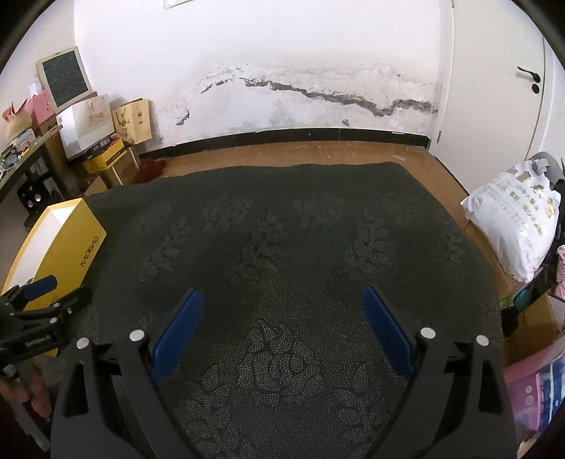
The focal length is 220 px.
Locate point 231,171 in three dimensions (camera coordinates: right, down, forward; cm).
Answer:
(-11.9, -13.8, 47.1)

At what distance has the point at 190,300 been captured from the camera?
99 mm

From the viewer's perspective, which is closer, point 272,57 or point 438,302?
point 438,302

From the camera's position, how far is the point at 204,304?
0.26 metres

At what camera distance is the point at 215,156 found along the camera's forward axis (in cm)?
149.6

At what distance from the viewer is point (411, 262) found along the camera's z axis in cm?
27.8

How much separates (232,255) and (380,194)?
29.3 cm

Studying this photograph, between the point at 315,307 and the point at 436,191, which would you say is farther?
the point at 436,191

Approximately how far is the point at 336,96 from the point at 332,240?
1.39 m

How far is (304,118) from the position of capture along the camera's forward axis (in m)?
1.41

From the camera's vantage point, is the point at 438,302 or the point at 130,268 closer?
the point at 438,302

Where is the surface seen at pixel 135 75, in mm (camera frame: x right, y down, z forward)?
(-1123, -1179, 1008)

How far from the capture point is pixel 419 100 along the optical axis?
1.20m

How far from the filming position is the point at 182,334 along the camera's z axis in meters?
0.08

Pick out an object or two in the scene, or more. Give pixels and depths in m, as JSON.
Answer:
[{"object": "dark patterned cloth", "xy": [282, 230], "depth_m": 0.339}]

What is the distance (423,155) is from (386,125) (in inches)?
15.27

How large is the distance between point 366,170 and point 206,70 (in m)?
1.37

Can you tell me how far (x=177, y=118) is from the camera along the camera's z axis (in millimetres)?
1352
